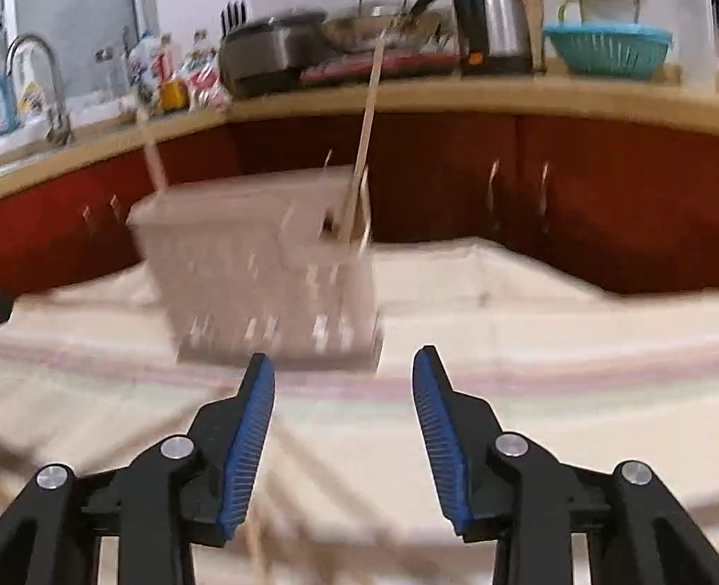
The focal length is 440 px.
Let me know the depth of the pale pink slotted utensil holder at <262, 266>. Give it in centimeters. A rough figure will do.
Its depth is about 30 centimeters.
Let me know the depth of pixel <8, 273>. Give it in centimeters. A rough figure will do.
Its depth is about 64 centimeters.
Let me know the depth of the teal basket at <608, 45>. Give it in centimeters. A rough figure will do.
Its depth is about 61 centimeters.
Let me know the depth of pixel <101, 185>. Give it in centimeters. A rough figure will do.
Its depth is about 76 centimeters.
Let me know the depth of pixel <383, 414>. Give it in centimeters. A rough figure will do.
Its depth is about 30 centimeters.
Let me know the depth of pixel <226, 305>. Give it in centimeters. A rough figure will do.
Its depth is about 32 centimeters.
